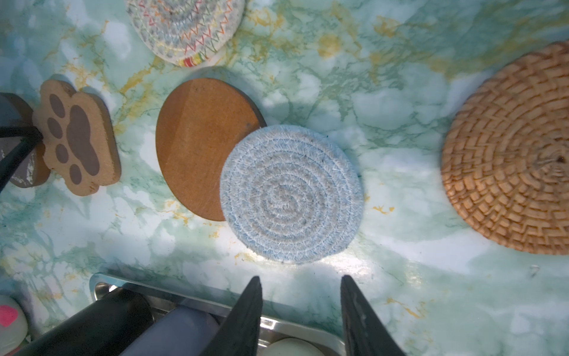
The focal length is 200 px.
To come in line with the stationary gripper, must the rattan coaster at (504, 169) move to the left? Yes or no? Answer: Yes
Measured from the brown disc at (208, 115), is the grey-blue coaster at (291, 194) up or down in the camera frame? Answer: Down
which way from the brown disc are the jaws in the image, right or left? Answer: Right
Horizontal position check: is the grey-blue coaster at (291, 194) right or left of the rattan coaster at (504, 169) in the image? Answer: Left
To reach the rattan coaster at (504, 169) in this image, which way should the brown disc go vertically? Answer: Down
